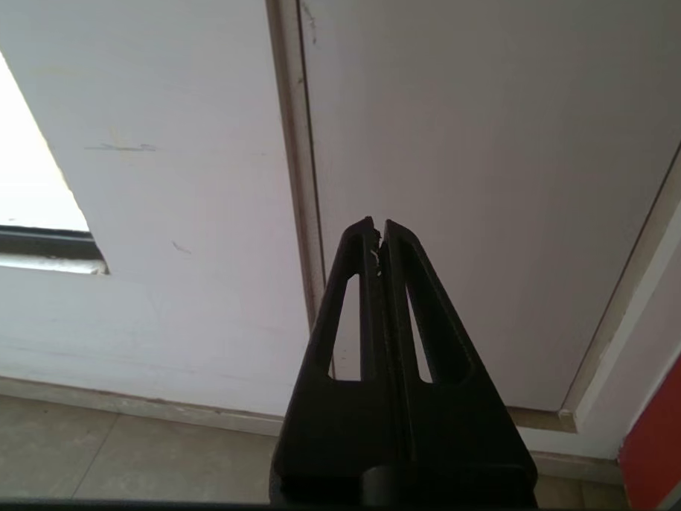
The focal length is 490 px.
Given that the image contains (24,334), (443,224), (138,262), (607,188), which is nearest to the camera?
(607,188)

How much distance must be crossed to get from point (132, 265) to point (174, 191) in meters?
0.222

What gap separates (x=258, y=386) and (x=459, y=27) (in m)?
0.859

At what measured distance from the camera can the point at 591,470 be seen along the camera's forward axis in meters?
1.095

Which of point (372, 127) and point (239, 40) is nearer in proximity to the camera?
point (239, 40)

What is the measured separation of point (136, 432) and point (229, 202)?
799 millimetres

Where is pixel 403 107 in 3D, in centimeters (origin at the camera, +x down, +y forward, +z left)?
(-20.5, 67.5, -8.7)

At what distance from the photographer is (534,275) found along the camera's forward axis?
0.822m

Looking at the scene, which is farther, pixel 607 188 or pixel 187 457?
pixel 187 457

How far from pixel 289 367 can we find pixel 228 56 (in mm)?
651

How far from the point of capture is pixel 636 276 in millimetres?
777

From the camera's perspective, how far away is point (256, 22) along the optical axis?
60.5cm

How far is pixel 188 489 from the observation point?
1.147 m

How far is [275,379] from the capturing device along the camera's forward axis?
109.8 cm

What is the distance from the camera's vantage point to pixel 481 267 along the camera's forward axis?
832 mm

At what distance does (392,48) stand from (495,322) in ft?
1.731

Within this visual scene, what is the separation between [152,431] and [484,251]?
0.969 metres

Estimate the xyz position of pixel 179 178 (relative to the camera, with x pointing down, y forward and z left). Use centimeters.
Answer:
(-12.4, 77.6, 25.7)

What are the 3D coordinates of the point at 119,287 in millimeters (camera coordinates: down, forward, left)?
(65, 977, 446)

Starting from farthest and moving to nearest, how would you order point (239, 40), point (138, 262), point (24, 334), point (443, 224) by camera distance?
1. point (24, 334)
2. point (138, 262)
3. point (443, 224)
4. point (239, 40)

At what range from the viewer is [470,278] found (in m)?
0.852

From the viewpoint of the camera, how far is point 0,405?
52.62 inches

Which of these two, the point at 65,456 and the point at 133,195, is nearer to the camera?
the point at 133,195
